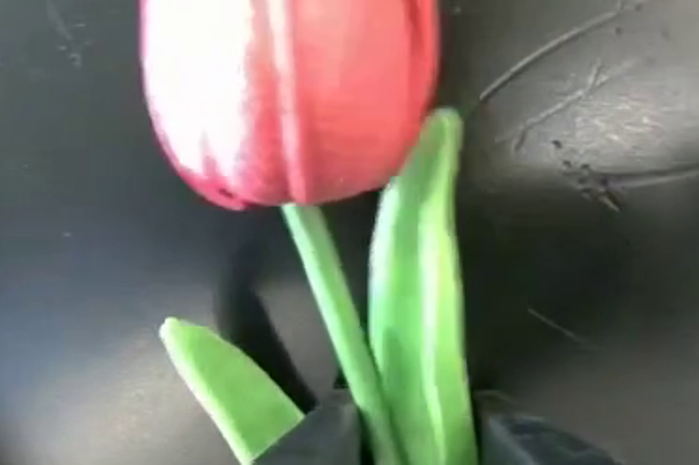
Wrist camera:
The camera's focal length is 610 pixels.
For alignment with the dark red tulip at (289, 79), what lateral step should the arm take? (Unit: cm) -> 1.8 to the left
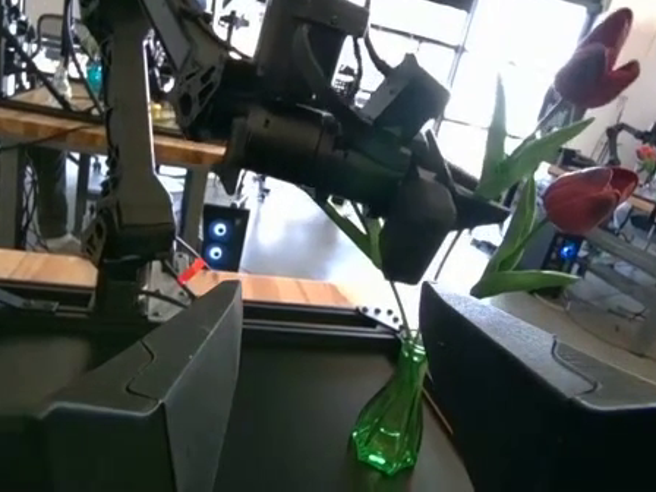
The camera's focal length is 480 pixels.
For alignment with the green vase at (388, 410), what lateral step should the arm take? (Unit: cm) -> 7.5 to the right
